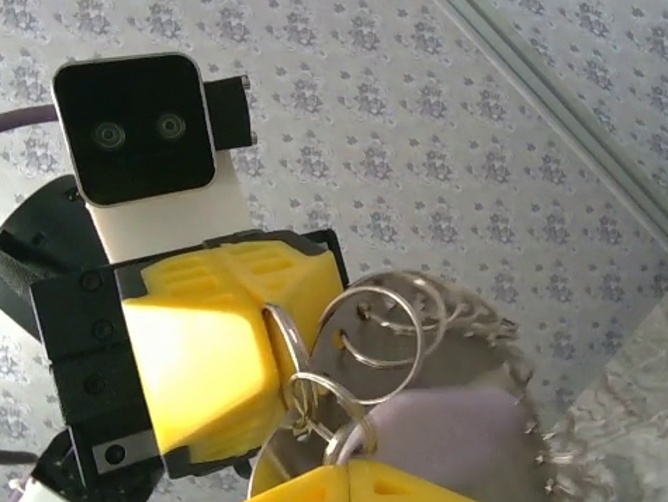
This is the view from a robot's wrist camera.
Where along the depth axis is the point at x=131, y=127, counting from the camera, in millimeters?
About 168 millimeters from the camera.
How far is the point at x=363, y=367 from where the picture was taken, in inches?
4.6 inches or so.
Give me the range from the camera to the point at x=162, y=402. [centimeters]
I'd say 11.3 centimeters.
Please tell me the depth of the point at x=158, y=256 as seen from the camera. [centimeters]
Maybe 17.4 centimeters.
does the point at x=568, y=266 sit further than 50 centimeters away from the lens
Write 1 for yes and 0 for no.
1
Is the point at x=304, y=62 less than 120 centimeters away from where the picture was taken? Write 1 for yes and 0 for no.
1
